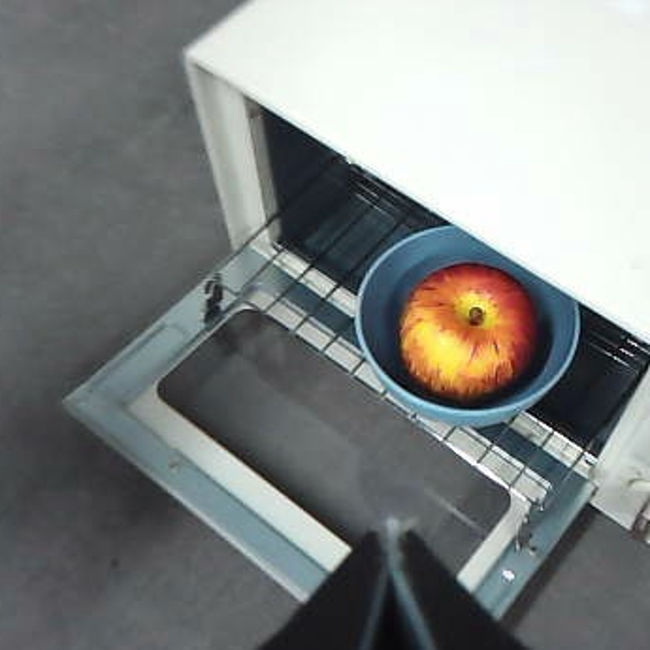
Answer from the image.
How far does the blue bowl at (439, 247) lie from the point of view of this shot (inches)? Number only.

19.0

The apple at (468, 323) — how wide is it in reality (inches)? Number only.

2.8

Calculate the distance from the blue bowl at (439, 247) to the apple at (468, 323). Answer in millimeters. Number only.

64

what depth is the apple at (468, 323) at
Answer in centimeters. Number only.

43.9

